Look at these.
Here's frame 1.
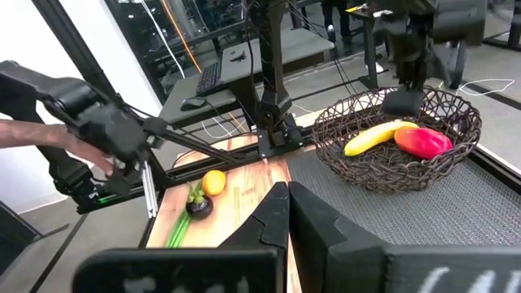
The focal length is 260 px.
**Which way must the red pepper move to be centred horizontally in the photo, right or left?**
Left.

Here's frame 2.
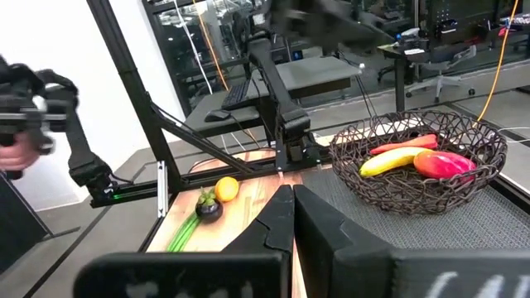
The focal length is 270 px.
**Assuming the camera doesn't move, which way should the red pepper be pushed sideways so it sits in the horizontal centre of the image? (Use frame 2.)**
Left.

